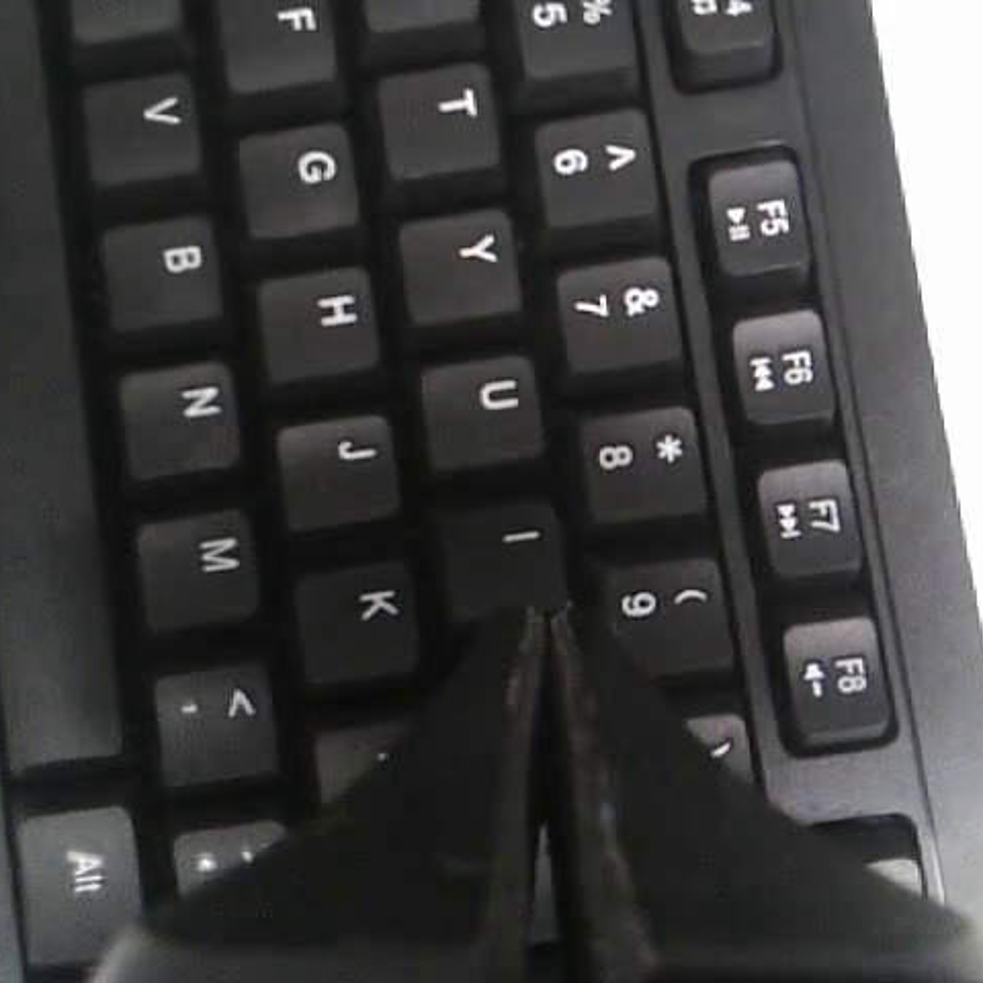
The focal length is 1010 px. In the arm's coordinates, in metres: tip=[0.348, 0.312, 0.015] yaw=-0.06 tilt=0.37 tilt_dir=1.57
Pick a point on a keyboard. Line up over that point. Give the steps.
Keyboard: pixel (351, 328)
Going straight down, the gripper lands at: (546, 725)
Error right in the image ~ -0.025 m
Error up in the image ~ 0.050 m
Image right, in the arm's axes = (cos(yaw), sin(yaw)) = (cos(-0.06), sin(-0.06)) = (0.998, -0.060)
Image up, in the arm's axes = (-sin(yaw), cos(yaw)) = (0.060, 0.998)
Move = error right * image right + error up * image up = -0.025 * (0.998, -0.060) + 0.050 * (0.060, 0.998) = (-0.022, 0.051) m
Goal = tip + move = (0.348, 0.312) + (-0.022, 0.051) = (0.326, 0.363) m
Distance to move = sqrt((-0.022)**2 + 0.051**2) = 0.056 m
Lined up to begin with (within 0.02 m)? 0.056 >= 0.02, so no
